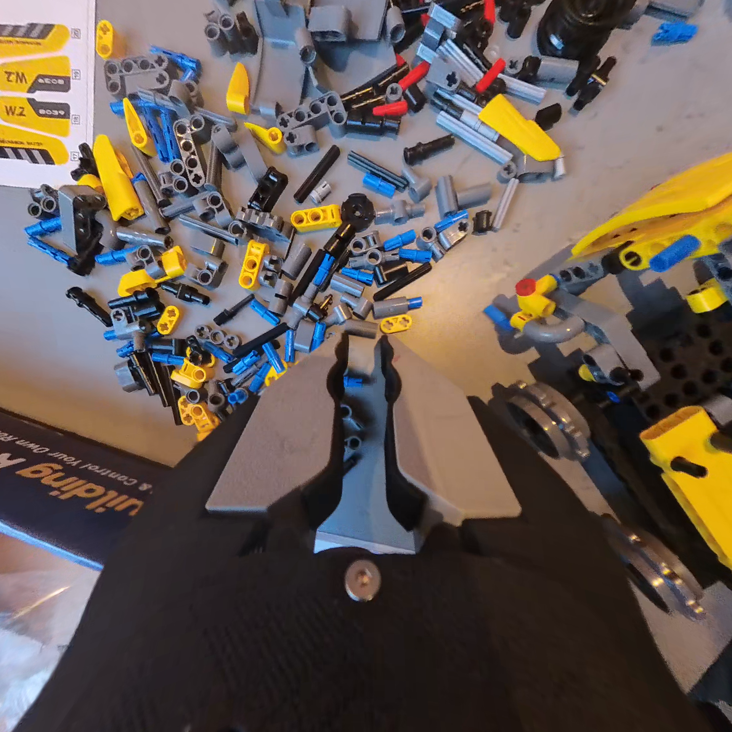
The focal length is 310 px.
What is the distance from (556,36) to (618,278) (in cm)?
10.8

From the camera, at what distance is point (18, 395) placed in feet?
0.541

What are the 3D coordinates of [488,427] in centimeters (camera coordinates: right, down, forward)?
(3.3, 1.7, 8.3)

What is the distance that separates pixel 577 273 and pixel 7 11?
0.295 meters

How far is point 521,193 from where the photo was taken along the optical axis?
0.147 metres

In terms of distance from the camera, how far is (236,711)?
38 mm

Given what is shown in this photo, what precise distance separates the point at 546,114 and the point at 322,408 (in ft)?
0.537

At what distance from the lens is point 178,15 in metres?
0.148

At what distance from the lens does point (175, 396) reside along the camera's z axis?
0.519 ft

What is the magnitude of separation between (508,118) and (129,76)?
0.177m

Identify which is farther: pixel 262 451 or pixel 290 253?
pixel 290 253

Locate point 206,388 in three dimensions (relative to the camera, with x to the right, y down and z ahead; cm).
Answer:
(-8.3, 1.2, 16.0)

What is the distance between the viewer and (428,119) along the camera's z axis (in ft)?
0.481

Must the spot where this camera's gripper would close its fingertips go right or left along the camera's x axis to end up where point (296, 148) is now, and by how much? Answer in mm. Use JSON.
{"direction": "left", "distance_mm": 33}

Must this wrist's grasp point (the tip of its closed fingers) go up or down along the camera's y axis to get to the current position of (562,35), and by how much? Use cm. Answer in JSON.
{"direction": "up", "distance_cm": 12.5}

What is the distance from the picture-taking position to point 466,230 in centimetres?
14.4

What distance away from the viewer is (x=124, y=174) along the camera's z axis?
14.8cm

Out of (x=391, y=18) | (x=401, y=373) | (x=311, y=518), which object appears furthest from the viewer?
(x=391, y=18)

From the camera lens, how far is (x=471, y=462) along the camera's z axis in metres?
0.074

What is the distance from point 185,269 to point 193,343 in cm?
3.7

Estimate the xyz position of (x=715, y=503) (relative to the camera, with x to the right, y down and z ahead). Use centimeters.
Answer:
(12.9, 5.1, 11.3)

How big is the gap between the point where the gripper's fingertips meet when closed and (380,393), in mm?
30

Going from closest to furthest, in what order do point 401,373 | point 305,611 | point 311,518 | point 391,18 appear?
point 305,611
point 311,518
point 401,373
point 391,18

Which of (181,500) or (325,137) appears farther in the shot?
(325,137)

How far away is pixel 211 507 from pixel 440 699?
0.166 ft

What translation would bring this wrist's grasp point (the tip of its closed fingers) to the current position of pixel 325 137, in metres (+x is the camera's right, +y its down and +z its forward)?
(-0.019, -0.096, -0.003)

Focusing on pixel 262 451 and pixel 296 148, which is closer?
pixel 262 451
